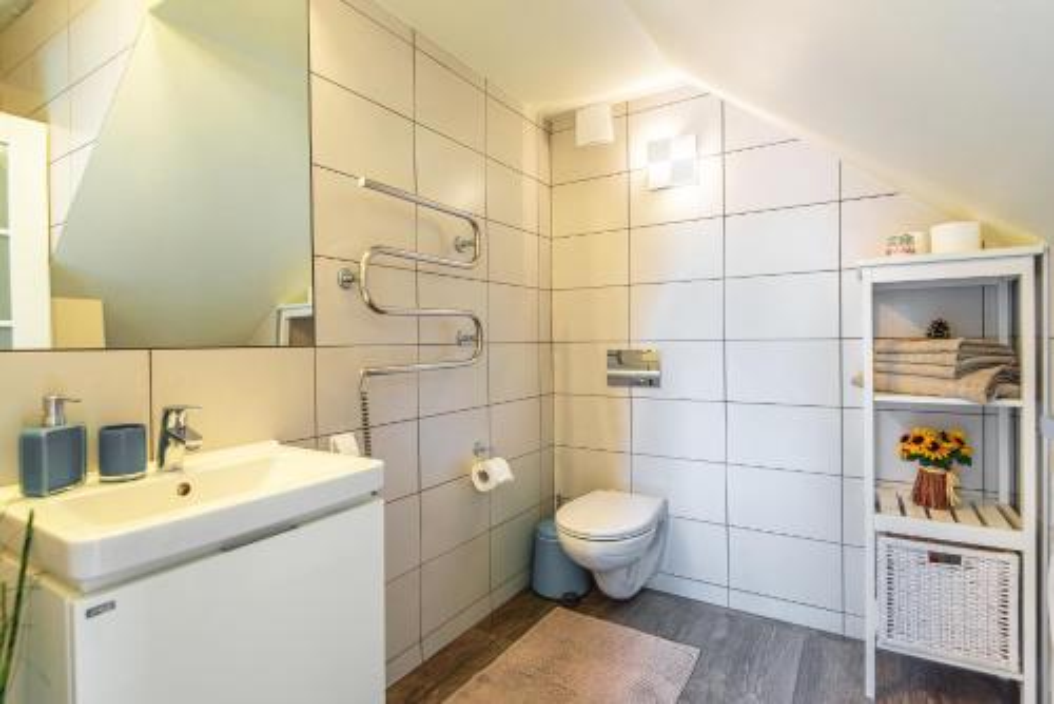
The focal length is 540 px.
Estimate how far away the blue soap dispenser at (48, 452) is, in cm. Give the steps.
Edge pixels: (52, 394), (52, 494)
Physical size: about 17.3 cm
Size in the image = 494 - 394 = 100 px
Depth = focal length * physical size / size in the image = 540 * 17.3 / 100 = 93.4 cm
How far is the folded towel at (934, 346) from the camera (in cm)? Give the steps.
Edge pixels: (873, 345), (1009, 345)
Physical size: about 37.1 cm
Size in the image = 1009 - 873 = 136 px
Depth = focal length * physical size / size in the image = 540 * 37.1 / 136 = 147.3 cm
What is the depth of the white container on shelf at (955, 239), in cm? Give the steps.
Edge pixels: (929, 238), (982, 234)
Physical size: about 14.7 cm
Size in the image = sqrt((982 - 929)^2 + (238 - 234)^2) = 53 px
Depth = focal length * physical size / size in the image = 540 * 14.7 / 53 = 149.8 cm
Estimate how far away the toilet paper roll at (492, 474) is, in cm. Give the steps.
Edge pixels: (471, 481), (510, 465)
Physical size: about 15.2 cm
Size in the image = sqrt((510 - 471)^2 + (481 - 465)^2) = 42 px
Depth = focal length * physical size / size in the image = 540 * 15.2 / 42 = 195.4 cm
